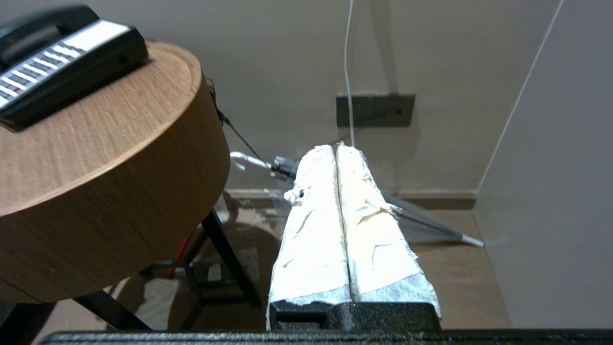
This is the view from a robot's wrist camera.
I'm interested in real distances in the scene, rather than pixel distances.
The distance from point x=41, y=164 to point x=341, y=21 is 50.8 cm.
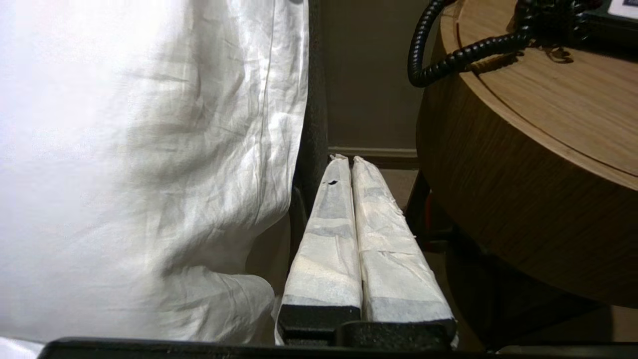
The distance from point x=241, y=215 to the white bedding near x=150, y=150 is 7.2 cm.
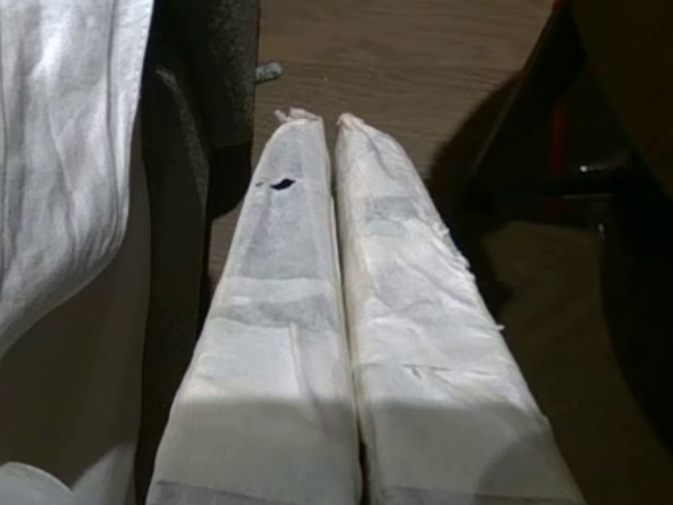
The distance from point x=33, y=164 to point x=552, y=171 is 65.7 cm.
